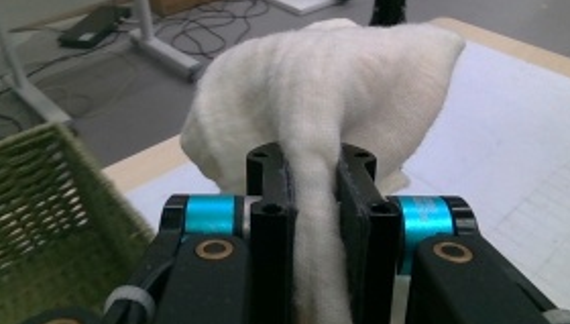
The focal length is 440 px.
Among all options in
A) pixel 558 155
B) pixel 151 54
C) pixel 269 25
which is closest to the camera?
pixel 558 155

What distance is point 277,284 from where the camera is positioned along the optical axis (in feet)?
0.269

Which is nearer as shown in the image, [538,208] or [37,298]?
[37,298]

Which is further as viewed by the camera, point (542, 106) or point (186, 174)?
point (542, 106)

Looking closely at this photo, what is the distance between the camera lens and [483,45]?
703mm

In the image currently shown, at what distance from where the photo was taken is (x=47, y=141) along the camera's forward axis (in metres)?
0.330

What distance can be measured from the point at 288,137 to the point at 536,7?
2.876 meters

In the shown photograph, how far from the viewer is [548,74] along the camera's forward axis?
63.5 cm

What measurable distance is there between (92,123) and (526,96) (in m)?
1.455

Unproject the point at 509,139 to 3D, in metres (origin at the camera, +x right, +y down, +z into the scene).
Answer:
(0.257, -0.026, 0.517)

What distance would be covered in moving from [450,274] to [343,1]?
260.1cm

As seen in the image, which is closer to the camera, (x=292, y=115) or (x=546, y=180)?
(x=292, y=115)

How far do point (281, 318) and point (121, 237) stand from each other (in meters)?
0.262

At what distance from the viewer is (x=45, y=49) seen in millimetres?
2054

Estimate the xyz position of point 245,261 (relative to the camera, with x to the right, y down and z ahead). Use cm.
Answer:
(-0.6, 1.5, 6.7)

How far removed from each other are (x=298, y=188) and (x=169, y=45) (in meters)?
2.163

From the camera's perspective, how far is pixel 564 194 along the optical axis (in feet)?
1.475

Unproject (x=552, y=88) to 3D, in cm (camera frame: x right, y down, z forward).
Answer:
(35.7, -9.8, 60.3)

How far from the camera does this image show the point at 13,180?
1.067 ft

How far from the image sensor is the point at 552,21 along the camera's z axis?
234.2cm

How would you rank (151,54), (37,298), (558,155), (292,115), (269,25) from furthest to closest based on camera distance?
(269,25)
(151,54)
(558,155)
(37,298)
(292,115)

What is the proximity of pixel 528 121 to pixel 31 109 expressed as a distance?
64.64 inches

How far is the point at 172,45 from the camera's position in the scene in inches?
82.94
